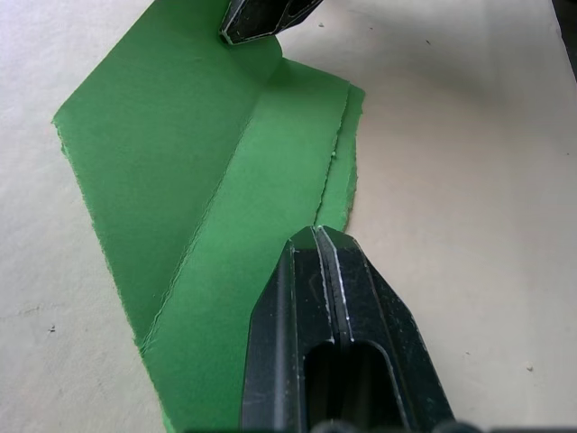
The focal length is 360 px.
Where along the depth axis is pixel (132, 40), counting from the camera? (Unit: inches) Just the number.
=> 3.9
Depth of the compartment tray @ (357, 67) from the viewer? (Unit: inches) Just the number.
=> Not in the image
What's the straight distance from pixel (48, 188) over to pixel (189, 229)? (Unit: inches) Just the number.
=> 1.6
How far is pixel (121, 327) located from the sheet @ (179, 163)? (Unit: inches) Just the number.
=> 1.8
